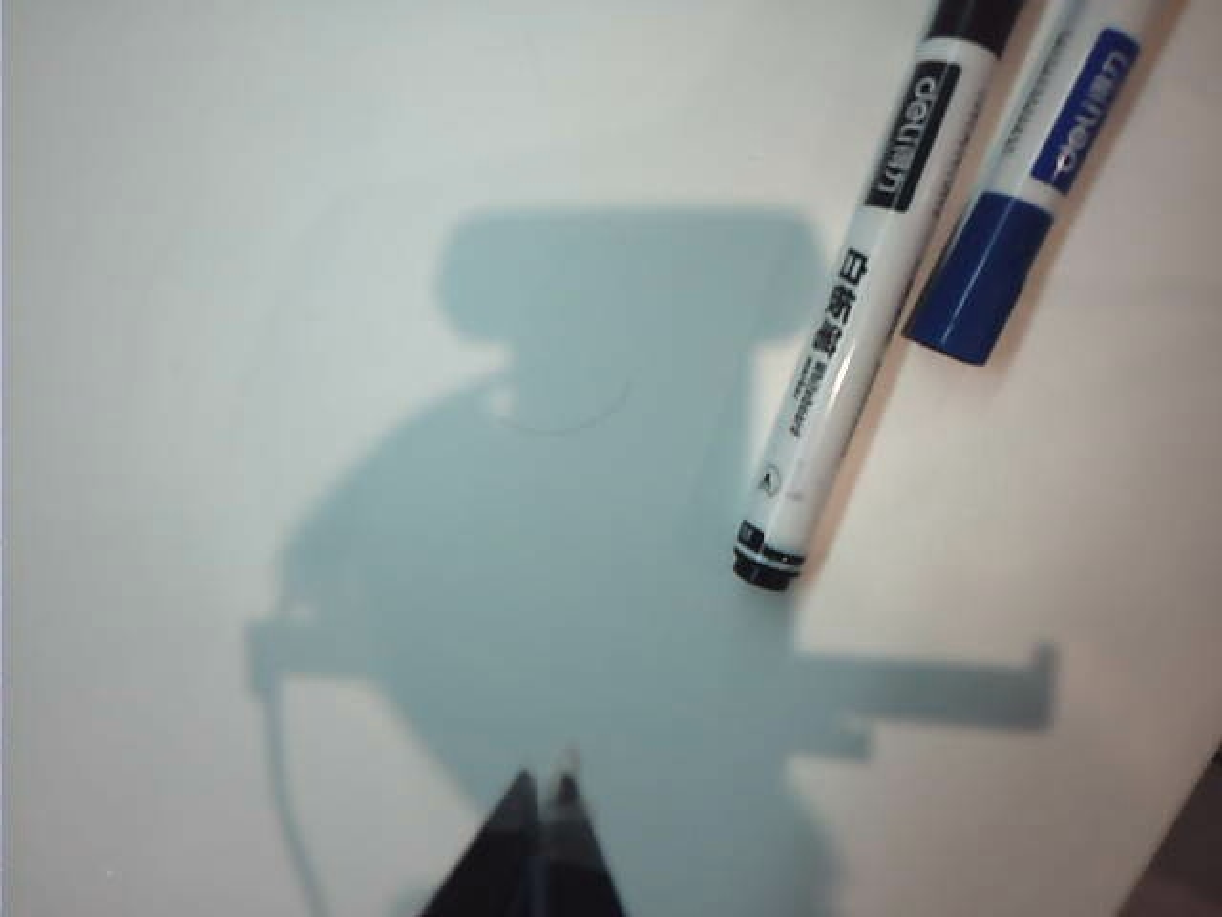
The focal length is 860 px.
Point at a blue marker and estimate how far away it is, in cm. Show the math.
Location: (961, 314)
Edges: (993, 150), (1070, 188)
Size in pixels = sqrt((1070 - 993)^2 + (188 - 150)^2) = 86 px
Physical size ≈ 1.6 cm
Distance = focal length * physical size / size in pixels = 860 * 1.6 / 86 = 16.0 cm
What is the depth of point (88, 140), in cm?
21.3
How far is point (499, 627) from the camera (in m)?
0.21
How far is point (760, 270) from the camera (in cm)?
18.8
